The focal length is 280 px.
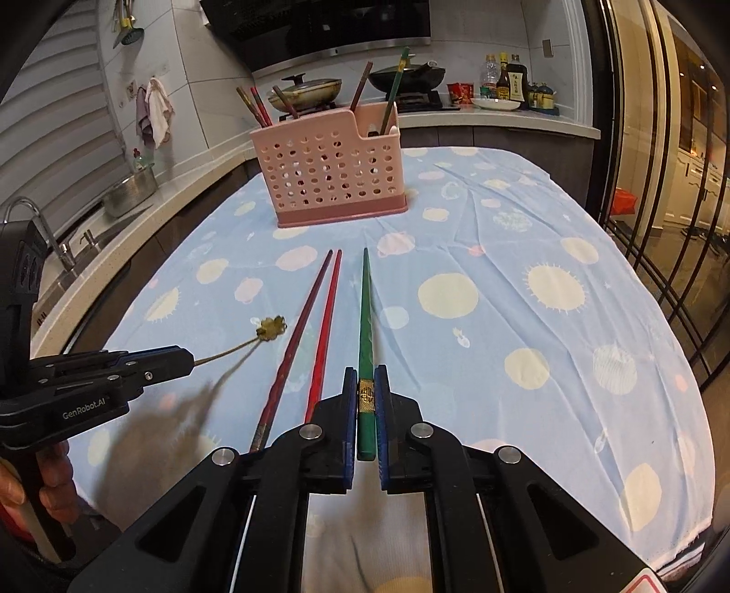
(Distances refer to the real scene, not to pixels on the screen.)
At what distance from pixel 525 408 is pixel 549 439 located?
0.088ft

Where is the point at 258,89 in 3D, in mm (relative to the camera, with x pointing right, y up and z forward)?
(-572, 1147, 1086)

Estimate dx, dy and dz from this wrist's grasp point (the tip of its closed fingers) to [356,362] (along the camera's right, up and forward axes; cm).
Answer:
(-0.9, -0.3, 6.9)

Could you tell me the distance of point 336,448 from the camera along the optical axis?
0.07 m

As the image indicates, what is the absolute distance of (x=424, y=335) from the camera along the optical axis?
0.675 ft

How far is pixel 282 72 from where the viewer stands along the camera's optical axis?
40.32 inches

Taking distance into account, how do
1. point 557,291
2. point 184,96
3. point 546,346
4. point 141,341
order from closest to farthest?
point 546,346 < point 557,291 < point 141,341 < point 184,96

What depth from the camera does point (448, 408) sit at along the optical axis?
16.1cm

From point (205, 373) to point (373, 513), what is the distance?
17.5 centimetres

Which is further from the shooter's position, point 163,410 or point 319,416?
point 163,410

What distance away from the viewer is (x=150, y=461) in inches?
5.84

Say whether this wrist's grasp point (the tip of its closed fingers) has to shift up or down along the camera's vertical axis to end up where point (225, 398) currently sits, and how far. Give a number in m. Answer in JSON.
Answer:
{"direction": "down", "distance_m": 0.034}

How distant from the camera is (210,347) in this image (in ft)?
0.76

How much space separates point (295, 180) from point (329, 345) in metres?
0.23

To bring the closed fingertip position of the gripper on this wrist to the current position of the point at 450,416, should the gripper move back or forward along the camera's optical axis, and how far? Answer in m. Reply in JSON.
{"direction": "forward", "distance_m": 0.028}

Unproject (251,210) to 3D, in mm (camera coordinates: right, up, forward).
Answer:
(-206, 171, 456)

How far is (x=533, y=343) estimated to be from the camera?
18.2 cm

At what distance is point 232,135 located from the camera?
3.118 ft

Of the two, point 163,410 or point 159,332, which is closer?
point 163,410

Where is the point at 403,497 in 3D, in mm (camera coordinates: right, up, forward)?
(20, -103, 127)

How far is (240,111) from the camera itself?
38.64 inches

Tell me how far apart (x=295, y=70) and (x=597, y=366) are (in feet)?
5.24

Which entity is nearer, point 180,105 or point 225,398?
point 225,398

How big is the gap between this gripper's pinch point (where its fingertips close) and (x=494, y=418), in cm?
8.5

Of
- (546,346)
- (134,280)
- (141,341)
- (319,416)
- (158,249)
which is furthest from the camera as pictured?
(158,249)

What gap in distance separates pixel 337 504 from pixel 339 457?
0.09 m

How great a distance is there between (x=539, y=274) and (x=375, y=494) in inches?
9.13
